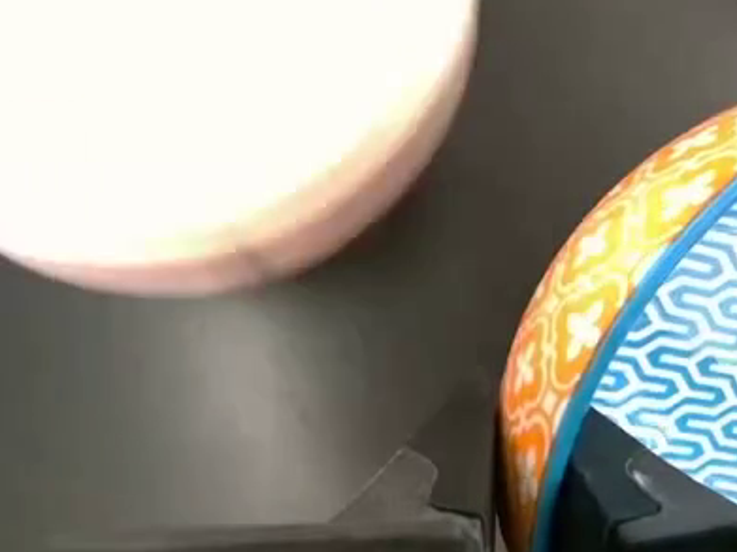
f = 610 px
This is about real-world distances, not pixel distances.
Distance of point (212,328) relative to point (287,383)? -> 39 millimeters.
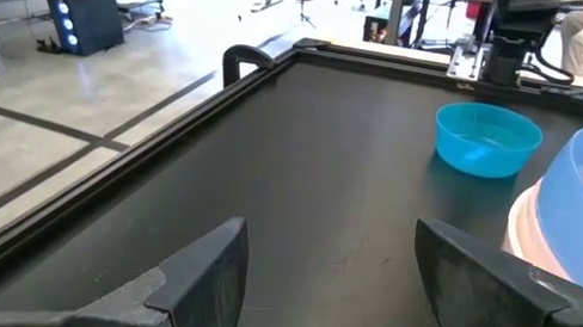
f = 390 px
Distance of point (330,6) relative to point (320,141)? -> 3648 millimeters.
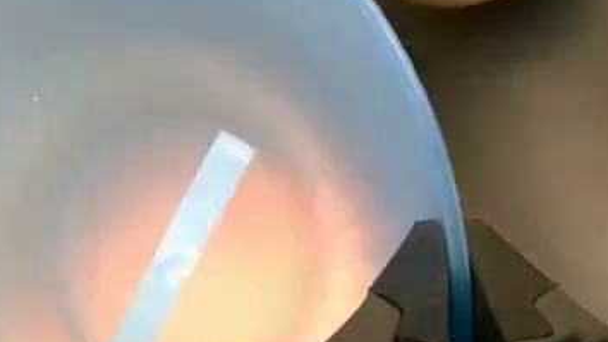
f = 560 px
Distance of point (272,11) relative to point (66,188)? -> 88 millimeters.
